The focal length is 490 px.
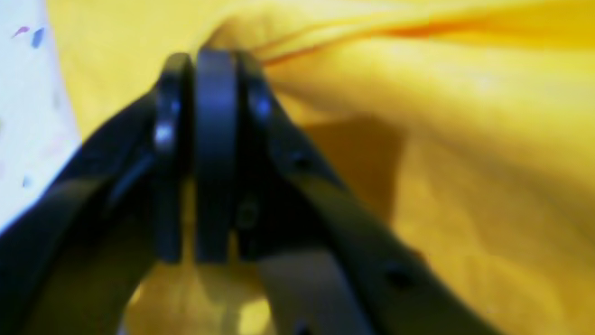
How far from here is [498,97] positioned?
0.131 metres

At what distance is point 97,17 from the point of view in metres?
0.193

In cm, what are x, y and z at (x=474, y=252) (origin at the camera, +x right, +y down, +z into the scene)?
(4.1, 2.0, 13.0)

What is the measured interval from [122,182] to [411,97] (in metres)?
0.086

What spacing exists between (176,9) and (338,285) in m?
0.142

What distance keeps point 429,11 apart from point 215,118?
0.081 metres

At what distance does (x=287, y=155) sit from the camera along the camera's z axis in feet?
0.294

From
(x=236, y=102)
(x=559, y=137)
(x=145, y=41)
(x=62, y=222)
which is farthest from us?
(x=145, y=41)

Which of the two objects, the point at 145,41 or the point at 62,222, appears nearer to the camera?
the point at 62,222

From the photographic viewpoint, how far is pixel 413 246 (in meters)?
0.134

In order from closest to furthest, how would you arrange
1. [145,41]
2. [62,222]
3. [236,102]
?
[62,222]
[236,102]
[145,41]

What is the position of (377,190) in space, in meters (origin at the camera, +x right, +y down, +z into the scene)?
(0.021, 0.006, 0.140)

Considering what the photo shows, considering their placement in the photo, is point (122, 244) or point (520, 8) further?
point (520, 8)

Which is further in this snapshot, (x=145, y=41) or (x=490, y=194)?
(x=145, y=41)

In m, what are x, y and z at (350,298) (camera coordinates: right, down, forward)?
(0.006, 0.017, 0.067)

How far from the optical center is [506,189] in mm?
130

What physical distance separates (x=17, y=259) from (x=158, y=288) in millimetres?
96

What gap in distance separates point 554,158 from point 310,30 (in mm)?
69

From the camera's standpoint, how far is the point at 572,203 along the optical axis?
126mm

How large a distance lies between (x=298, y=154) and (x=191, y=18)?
10.8 cm

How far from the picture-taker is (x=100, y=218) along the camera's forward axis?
0.248 feet

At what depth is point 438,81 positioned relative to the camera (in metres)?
0.136

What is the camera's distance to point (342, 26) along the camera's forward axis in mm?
145
